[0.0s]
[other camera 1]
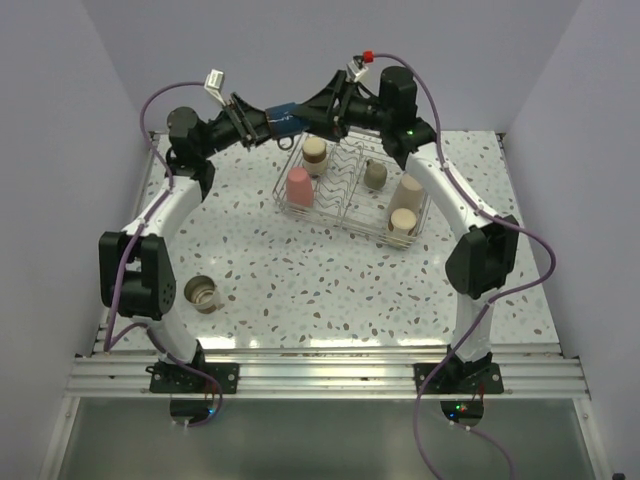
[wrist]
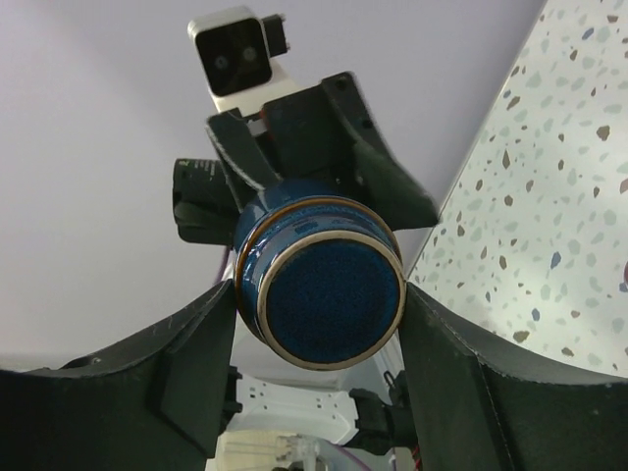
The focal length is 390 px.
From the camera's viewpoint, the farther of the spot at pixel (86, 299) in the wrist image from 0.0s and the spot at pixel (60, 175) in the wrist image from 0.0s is the spot at pixel (86, 299) in the wrist image from 0.0s.
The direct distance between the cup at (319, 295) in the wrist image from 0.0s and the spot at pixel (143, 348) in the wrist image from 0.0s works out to 2.2 inches.
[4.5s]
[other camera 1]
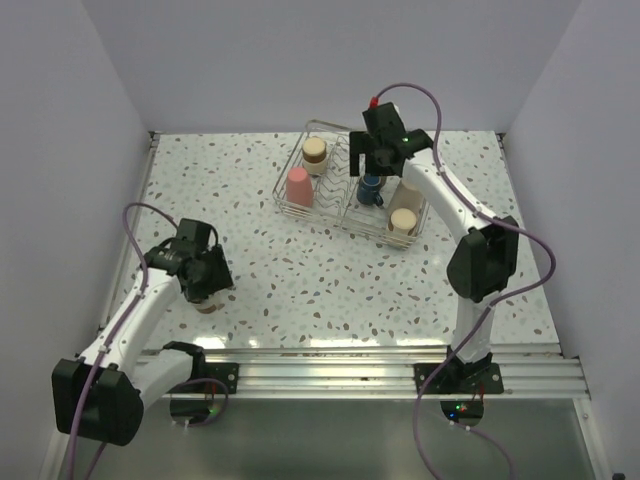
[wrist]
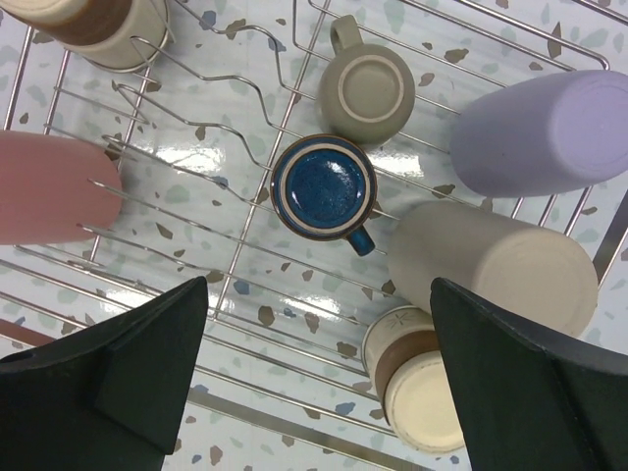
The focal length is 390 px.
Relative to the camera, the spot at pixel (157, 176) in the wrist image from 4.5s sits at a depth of 12.6 inches.
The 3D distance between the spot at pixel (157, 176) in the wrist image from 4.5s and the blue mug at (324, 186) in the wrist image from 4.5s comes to 6.9 inches.
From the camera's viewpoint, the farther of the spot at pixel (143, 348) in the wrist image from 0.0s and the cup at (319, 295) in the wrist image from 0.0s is the cup at (319, 295) in the wrist image from 0.0s.
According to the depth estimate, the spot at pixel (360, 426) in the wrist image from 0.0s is 22.6 inches from the camera.
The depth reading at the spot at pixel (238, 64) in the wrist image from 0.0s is 9.4 inches.
